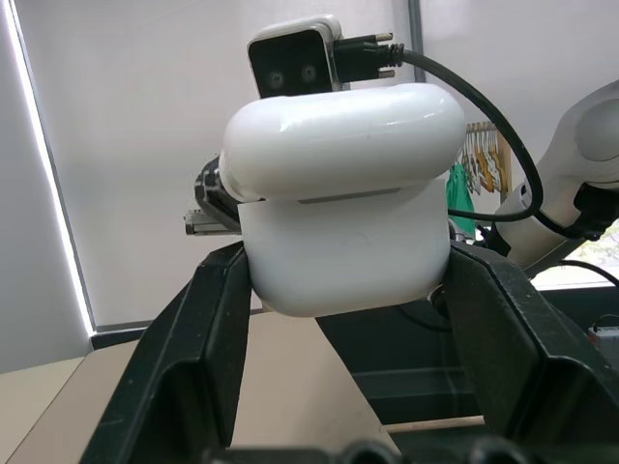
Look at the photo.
Question: How far from the camera would you say the surface at [291, 147] is?
Answer: 7.3 centimeters

Question: How far is the surface at [370, 192] from the surface at [510, 313]?
Answer: 3.7 centimeters

Question: For the surface at [468, 290] and the surface at [570, 114], which is farther from the camera?
Answer: The surface at [570, 114]

Question: Estimate the true distance between the surface at [468, 290] and the surface at [469, 280].
Answer: 0.2 centimeters

Question: Is the surface at [510, 313] less than 3 centimeters from the camera?
Answer: Nope

Question: What's the depth of the surface at [470, 366] in this frame?
Answer: 8.2 centimeters

Question: Tell me the distance from the viewpoint to the surface at [370, 192].
Answer: 8.6 centimeters

Question: How far away does the surface at [469, 280] sit from the point where this was shot?
Answer: 8.5 centimeters

